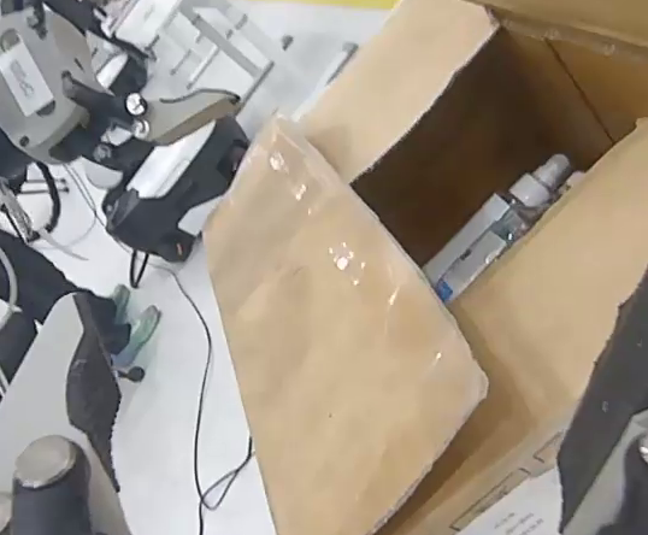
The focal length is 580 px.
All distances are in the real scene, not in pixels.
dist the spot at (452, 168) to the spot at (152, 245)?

Looks like 2.124 metres.

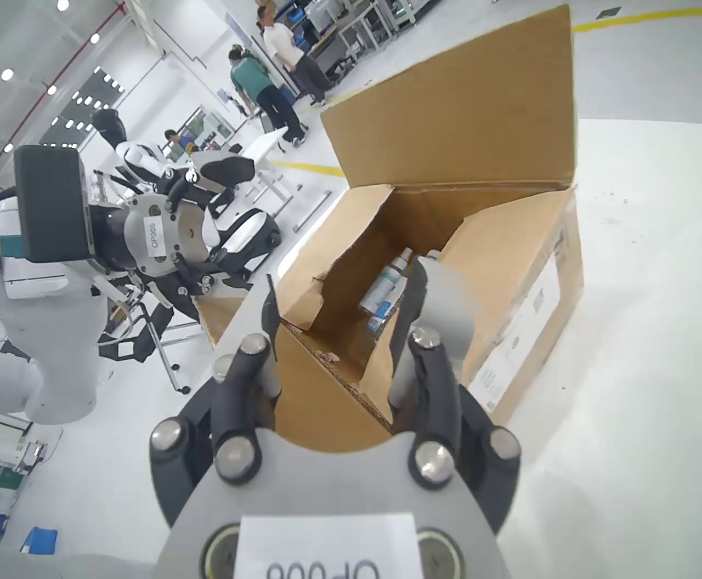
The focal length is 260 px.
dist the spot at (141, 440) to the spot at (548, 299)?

Looks like 2.875 metres.

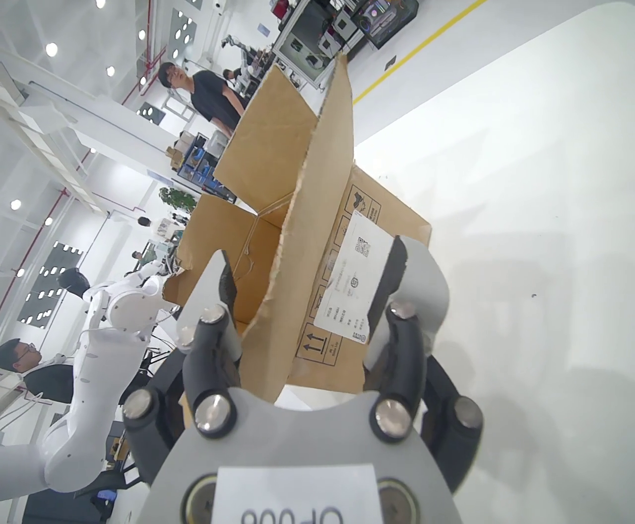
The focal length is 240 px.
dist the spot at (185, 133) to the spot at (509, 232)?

Looks like 7.138 metres.

